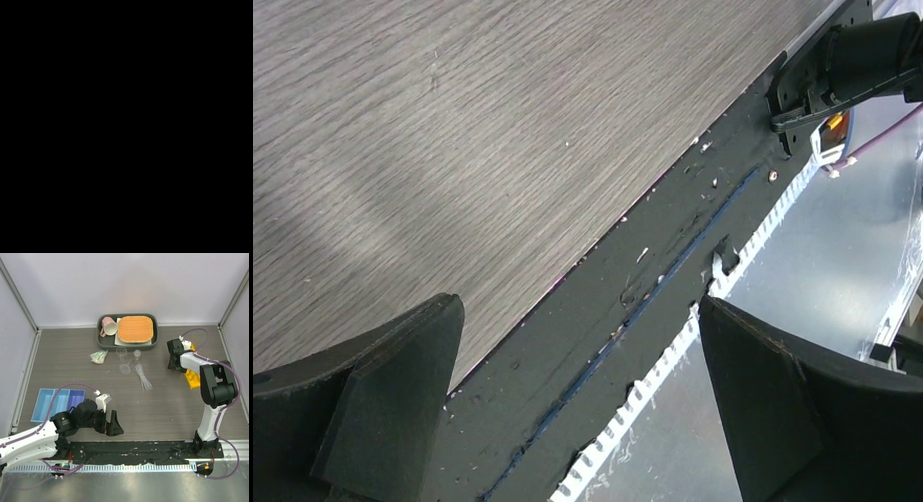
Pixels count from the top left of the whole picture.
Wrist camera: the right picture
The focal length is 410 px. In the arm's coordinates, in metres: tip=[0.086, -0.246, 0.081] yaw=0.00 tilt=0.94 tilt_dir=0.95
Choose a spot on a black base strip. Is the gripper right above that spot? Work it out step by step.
Black base strip: at (619, 315)
Where the gripper would land: (492, 272)
Gap right in the picture ≈ 0.088 m
Gap up in the picture ≈ -0.041 m
Picture right, in the arm's axes = (cos(yaw), sin(yaw)) = (cos(0.00), sin(0.00)) = (1.000, 0.000)
Picture up, in the arm's axes = (-sin(yaw), cos(yaw)) = (0.000, 1.000)
Move = gap right × picture right + gap up × picture up = 0.088 × (1.000, 0.000) + (-0.041) × (0.000, 1.000) = (0.088, -0.041) m
New position = tip + move = (0.086, -0.246) + (0.088, -0.041) = (0.174, -0.287) m
Length of the move = √(0.088² + (-0.041)²) = 0.097 m
Lined up (within 0.02 m)? 0.097 ≥ 0.02, so no
